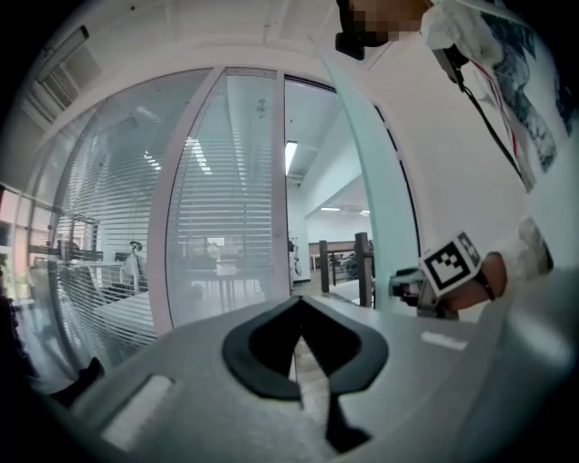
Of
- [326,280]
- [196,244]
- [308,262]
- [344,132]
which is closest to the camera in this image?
[196,244]

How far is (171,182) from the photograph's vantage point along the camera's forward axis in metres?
0.36

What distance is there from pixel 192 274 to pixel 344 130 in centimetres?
278.4

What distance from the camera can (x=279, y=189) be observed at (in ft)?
1.57

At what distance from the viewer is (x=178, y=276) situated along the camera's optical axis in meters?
0.34

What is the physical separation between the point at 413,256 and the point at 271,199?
85.3cm

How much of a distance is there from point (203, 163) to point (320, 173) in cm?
292.5

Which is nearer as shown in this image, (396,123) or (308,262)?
(396,123)

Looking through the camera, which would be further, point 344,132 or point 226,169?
point 344,132

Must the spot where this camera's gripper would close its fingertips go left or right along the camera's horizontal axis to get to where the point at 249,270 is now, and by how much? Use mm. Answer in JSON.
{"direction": "left", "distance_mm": 147}

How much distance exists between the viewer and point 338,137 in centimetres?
218.1

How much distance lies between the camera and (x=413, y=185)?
0.71 m

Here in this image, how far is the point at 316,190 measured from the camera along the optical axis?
3253 millimetres

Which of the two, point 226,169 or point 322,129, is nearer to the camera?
point 226,169

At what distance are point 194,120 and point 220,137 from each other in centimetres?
17.3

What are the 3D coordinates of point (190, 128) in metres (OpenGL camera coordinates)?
(-0.424, 0.418, -0.406)

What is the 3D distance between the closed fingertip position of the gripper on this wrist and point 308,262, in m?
3.94

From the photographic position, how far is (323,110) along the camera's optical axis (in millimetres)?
2003

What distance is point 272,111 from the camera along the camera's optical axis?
1.747 feet

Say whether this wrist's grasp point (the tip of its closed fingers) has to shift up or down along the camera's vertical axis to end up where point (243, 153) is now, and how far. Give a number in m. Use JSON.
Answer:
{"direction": "up", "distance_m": 0.347}

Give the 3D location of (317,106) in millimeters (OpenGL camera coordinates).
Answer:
(431, 2215, -1924)

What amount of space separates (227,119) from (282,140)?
270 millimetres

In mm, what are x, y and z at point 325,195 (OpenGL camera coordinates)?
(702, 738, -2872)

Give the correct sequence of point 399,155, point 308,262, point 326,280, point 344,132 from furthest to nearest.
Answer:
point 308,262 > point 326,280 > point 344,132 > point 399,155

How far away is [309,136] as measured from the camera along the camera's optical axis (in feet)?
8.49

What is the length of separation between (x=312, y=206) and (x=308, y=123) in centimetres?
195.8

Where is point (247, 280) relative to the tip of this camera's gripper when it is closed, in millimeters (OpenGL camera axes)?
(-152, -109, -294)
